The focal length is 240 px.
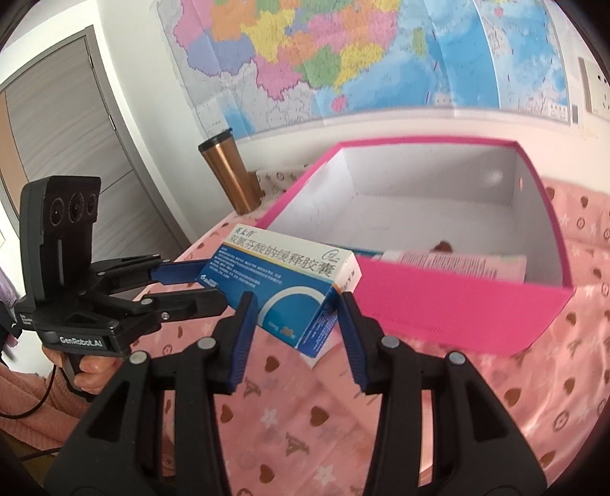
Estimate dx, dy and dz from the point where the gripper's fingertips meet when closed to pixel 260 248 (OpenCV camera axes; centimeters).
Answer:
(-2.4, -3.1, 2.3)

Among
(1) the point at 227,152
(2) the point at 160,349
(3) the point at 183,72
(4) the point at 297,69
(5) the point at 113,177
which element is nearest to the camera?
(2) the point at 160,349

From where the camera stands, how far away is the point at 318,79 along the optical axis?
13.83 inches

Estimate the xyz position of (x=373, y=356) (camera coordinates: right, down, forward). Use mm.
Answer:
(27, 40, 71)

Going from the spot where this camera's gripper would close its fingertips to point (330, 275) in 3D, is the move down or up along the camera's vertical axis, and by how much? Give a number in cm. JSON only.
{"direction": "up", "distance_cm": 1.8}

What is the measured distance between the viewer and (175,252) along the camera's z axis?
1407 mm

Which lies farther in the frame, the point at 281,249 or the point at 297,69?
the point at 297,69

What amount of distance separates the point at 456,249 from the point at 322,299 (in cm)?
22.8

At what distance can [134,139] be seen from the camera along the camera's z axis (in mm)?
1060

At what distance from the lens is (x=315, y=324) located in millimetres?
110

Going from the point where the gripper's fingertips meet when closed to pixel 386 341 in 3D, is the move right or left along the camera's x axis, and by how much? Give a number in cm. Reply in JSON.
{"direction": "right", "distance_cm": 3.2}

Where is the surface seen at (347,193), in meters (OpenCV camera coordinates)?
(0.091, -0.081, 0.399)

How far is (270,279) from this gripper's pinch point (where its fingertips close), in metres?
0.021

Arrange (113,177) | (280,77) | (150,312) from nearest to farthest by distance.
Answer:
(150,312)
(280,77)
(113,177)

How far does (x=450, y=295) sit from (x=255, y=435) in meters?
0.206

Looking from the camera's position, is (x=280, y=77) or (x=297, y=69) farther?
(x=280, y=77)

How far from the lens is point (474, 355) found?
0.149 metres

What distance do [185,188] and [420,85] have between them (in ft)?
3.732

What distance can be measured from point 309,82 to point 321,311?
1.362 feet

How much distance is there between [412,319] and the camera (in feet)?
0.567

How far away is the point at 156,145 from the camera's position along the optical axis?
1027 mm

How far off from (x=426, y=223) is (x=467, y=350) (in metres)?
0.193

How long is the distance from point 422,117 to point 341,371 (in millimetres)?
358

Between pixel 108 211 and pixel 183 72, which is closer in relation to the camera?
pixel 183 72

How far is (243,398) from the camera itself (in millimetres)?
199

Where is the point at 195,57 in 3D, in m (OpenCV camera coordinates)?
(-0.285, -0.515, 0.467)

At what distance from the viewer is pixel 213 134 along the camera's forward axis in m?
0.656
